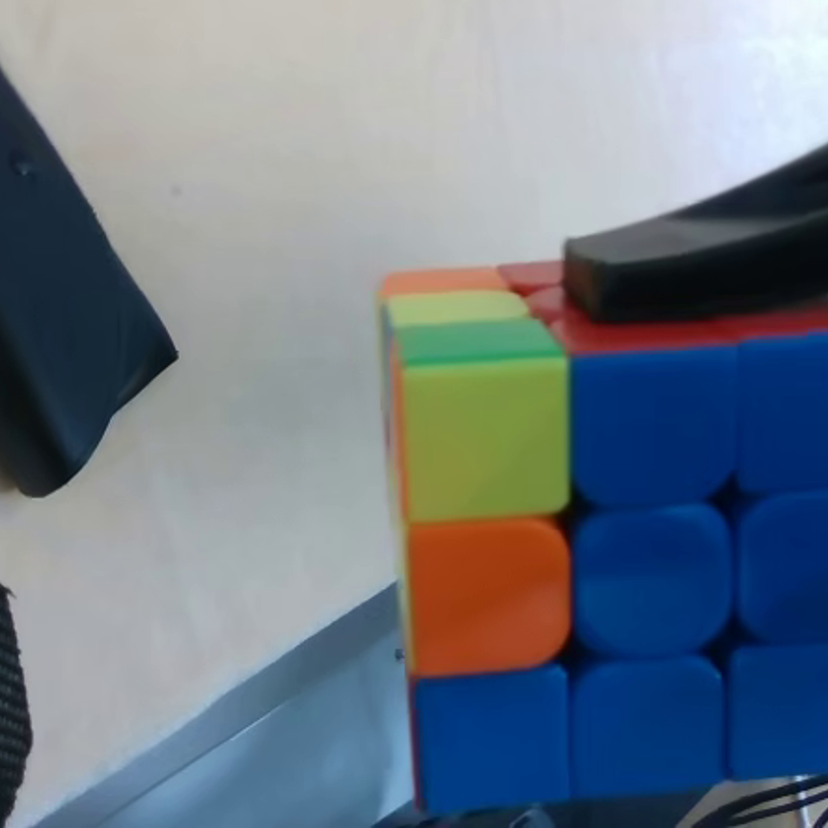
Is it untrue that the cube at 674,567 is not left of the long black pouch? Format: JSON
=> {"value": "no"}
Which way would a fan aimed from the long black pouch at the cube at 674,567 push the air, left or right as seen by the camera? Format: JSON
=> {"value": "right"}
